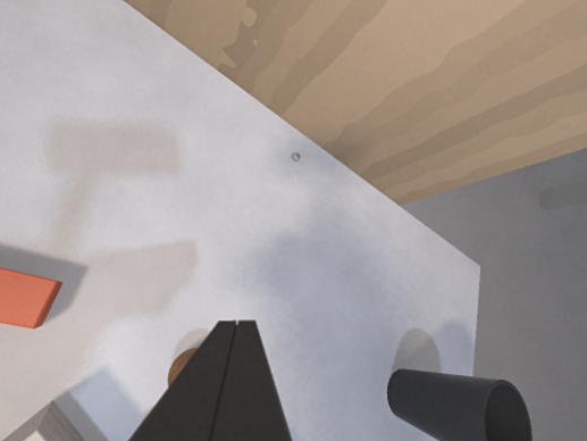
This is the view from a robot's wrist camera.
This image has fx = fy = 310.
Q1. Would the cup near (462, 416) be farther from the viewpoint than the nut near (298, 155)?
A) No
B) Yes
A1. A) No

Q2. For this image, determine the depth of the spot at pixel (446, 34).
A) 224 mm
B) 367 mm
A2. B) 367 mm

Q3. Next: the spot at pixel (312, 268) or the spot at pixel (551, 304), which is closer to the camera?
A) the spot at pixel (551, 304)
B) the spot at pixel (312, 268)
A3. B) the spot at pixel (312, 268)

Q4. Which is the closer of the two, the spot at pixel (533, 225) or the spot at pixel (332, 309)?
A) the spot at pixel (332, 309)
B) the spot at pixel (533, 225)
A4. A) the spot at pixel (332, 309)

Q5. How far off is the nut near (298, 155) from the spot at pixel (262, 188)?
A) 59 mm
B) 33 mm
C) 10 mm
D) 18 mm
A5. A) 59 mm

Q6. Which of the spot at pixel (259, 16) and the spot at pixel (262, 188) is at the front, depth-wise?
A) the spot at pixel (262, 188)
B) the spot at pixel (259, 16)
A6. A) the spot at pixel (262, 188)

